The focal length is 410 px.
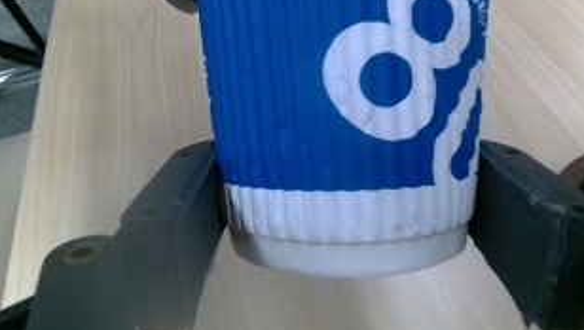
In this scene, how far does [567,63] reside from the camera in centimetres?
23.8

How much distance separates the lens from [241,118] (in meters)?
0.07

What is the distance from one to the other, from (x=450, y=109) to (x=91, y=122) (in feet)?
0.77

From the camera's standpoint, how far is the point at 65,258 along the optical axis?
6.5 centimetres

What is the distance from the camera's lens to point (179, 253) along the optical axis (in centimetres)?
6.8

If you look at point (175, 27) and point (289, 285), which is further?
point (175, 27)

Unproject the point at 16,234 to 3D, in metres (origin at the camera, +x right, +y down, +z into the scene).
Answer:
(-0.138, 0.034, 0.211)

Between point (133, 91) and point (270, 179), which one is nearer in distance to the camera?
point (270, 179)

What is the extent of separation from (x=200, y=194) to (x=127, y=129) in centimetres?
18.7

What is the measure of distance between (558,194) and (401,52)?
0.124 ft

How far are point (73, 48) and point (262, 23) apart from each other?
28.3 cm

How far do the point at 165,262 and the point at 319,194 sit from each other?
2.8 cm

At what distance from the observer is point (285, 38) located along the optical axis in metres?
0.07

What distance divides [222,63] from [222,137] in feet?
0.05

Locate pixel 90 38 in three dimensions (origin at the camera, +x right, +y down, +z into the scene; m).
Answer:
(-0.147, -0.092, 0.300)

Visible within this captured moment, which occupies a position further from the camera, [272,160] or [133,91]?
[133,91]

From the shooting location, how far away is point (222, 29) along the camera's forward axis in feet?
0.24

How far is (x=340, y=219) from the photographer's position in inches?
2.86

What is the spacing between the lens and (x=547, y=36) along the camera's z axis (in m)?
0.25

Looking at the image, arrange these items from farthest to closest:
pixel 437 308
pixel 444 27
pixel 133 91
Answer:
pixel 133 91
pixel 437 308
pixel 444 27

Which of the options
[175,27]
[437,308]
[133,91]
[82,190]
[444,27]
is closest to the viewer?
[444,27]

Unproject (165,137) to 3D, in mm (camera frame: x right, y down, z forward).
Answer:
(-72, -16, 238)

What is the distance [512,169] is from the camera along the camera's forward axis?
0.262 feet
